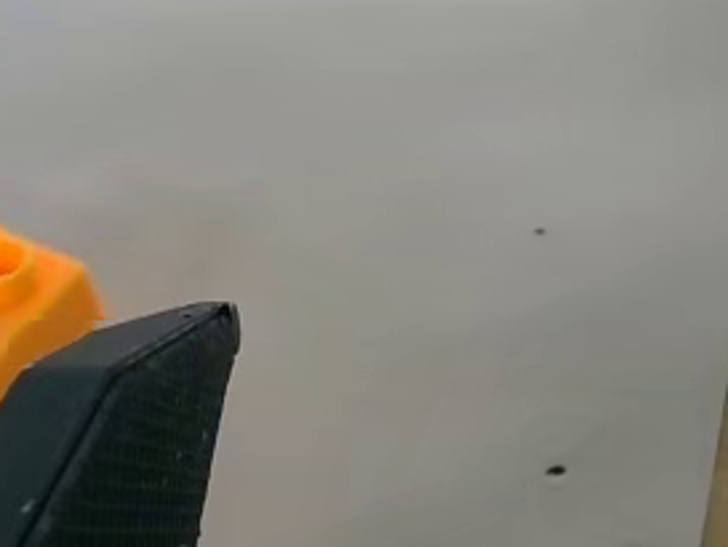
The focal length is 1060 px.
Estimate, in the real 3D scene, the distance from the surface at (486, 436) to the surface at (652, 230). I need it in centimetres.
5.9

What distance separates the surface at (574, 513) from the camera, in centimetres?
16.6

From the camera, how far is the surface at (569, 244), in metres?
0.206

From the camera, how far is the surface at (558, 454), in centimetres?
17.4

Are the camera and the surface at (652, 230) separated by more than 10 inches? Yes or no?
no

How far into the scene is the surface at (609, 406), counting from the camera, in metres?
0.179

